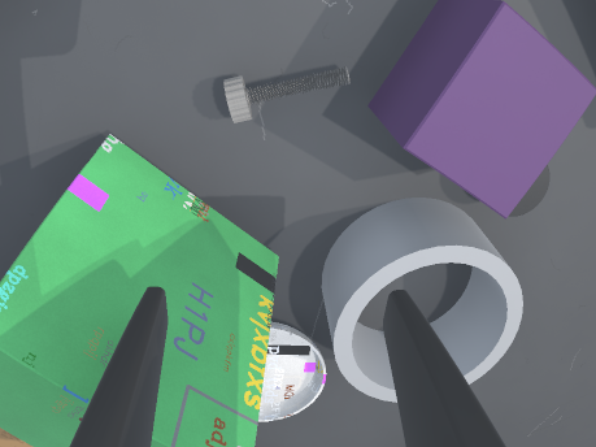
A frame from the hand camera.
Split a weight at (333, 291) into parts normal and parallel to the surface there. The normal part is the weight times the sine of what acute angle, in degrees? 0
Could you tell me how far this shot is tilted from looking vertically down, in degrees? 28
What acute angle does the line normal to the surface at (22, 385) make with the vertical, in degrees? 11
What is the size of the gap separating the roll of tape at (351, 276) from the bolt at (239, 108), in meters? 0.07
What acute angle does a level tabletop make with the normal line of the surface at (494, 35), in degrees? 89
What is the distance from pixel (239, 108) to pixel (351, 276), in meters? 0.09
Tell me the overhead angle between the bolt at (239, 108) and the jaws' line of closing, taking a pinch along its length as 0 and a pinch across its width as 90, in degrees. 15
